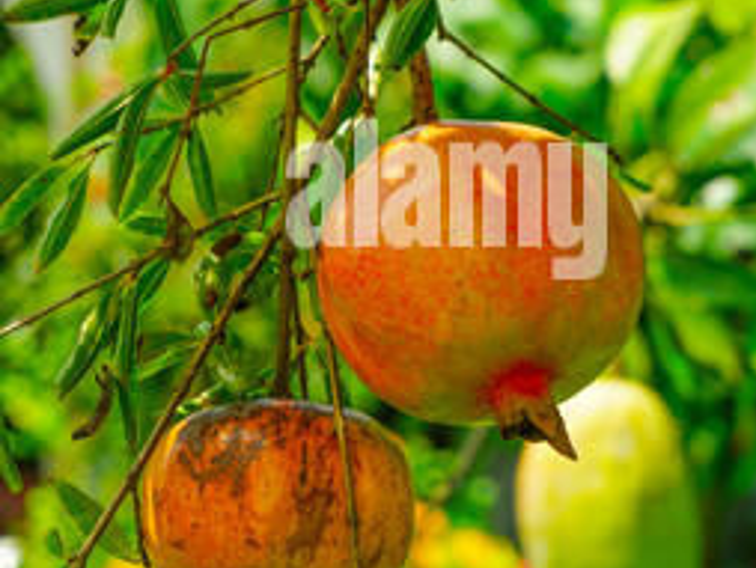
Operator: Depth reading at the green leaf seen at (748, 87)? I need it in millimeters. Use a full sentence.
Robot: Along the camera's viewing axis, the green leaf seen at (748, 87) is 1247 mm out.
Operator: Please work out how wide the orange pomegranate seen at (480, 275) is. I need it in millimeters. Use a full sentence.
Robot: Measured across, the orange pomegranate seen at (480, 275) comes to 78 mm.
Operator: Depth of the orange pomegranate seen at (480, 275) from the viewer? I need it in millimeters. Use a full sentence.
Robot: In camera coordinates, the orange pomegranate seen at (480, 275) has a depth of 645 mm.
